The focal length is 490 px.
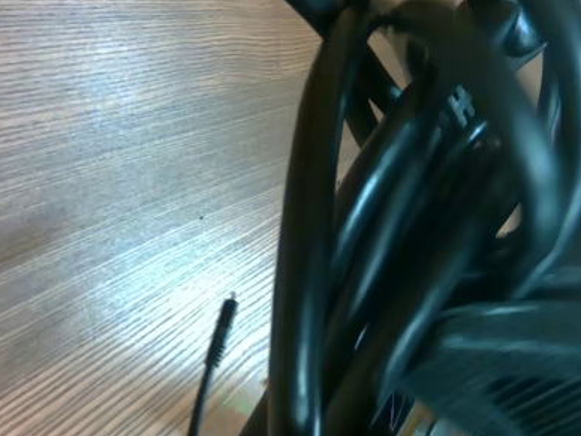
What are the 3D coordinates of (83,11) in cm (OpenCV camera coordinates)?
(-10.9, -10.8, 26.4)

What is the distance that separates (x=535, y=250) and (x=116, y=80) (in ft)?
0.872

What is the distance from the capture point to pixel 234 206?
395mm

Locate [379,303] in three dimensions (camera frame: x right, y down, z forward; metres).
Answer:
(0.015, 0.015, 0.082)

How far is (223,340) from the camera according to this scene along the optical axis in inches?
15.88

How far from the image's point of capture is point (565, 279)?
0.281 ft

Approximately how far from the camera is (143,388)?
34.7 cm

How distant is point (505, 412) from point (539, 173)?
4.6 centimetres

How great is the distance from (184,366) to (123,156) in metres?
0.172

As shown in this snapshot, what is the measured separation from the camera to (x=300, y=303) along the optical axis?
69 millimetres

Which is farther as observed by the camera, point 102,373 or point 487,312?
point 102,373

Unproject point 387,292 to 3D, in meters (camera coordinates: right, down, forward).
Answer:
(0.017, 0.013, 0.082)

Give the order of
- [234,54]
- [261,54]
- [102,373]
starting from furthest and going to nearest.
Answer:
[261,54], [234,54], [102,373]

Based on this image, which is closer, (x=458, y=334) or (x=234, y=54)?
(x=458, y=334)

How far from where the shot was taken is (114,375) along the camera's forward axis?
1.062 ft

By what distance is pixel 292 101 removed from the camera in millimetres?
439

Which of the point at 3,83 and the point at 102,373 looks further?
the point at 102,373

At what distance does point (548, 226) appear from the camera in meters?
0.077

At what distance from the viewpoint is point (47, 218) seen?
0.268m

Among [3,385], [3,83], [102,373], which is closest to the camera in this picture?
[3,83]

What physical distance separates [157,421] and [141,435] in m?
0.015

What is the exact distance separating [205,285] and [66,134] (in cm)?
16.1

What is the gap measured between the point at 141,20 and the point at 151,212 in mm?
117
